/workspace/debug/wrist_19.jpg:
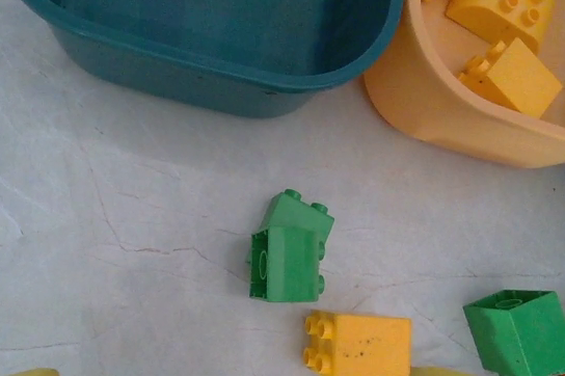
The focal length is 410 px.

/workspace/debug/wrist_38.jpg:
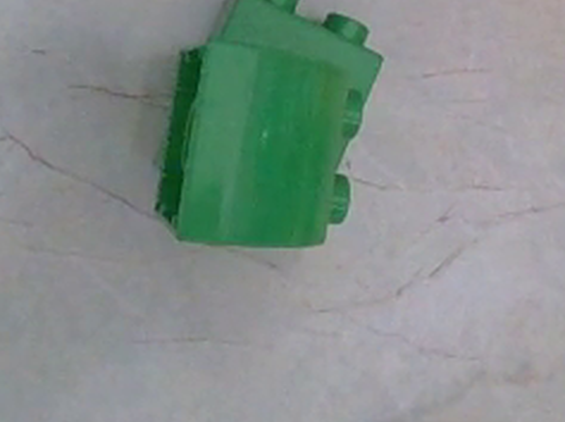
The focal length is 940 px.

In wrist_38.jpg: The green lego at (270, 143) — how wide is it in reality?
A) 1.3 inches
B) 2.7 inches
A
